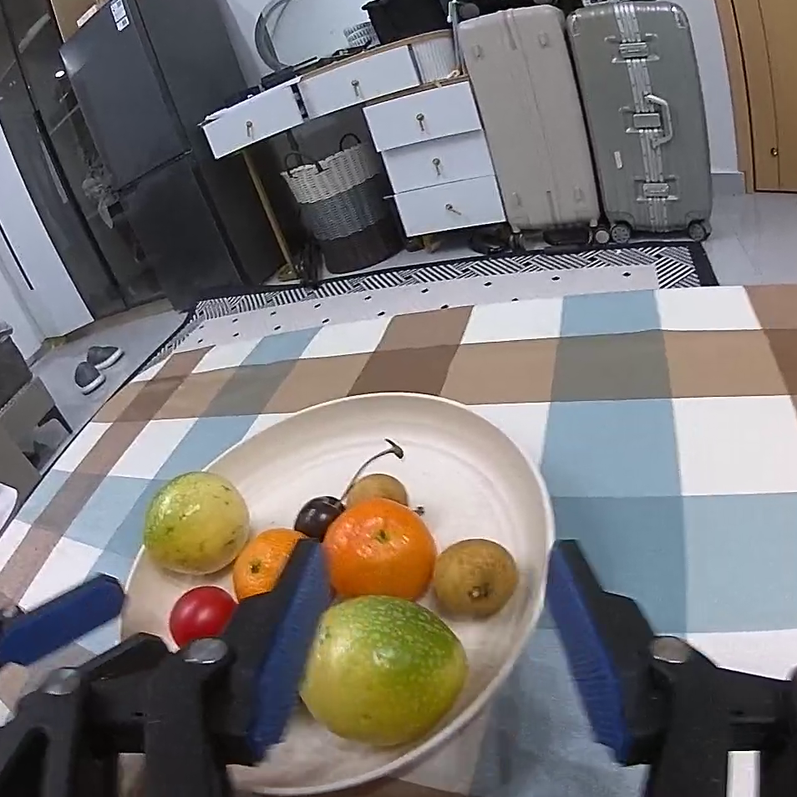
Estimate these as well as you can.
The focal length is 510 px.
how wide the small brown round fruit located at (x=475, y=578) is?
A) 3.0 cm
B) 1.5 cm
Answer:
A)
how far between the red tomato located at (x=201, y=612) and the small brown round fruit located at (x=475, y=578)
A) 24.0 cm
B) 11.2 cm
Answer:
B)
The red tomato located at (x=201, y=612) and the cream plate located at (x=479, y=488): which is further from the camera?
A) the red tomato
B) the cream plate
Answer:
B)
